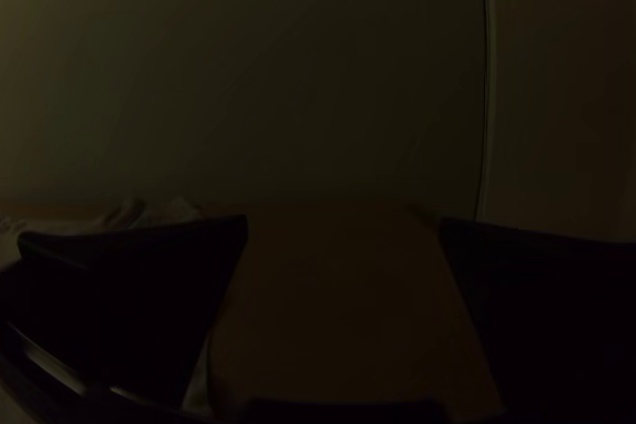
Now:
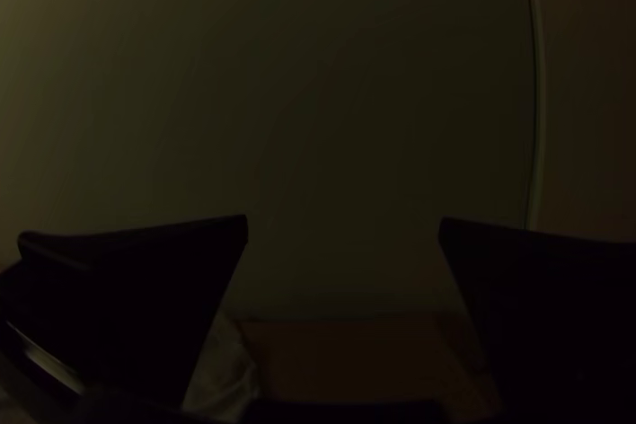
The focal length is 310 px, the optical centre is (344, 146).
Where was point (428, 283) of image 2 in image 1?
[389, 170]
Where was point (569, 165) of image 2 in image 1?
[520, 58]
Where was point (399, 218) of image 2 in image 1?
[355, 97]
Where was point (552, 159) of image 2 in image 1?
[503, 57]
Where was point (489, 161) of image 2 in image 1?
[440, 51]
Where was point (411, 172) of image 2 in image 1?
[366, 53]
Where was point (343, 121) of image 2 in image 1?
[302, 5]
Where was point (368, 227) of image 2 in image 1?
[326, 104]
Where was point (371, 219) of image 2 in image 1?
[328, 96]
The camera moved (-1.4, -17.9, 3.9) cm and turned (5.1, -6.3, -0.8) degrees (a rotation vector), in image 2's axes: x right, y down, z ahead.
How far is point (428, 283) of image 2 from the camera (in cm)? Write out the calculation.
Same point in image 1: (389, 170)
Lens distortion: too large to triangulate
Depth ≈ 59.1 cm
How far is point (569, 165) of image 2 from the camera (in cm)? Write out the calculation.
Same point in image 1: (520, 58)
Lens distortion: too large to triangulate
Depth ≈ 52.2 cm
